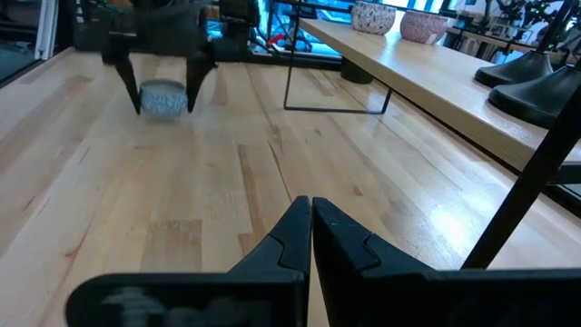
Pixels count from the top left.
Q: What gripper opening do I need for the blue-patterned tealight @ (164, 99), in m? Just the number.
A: 0.05
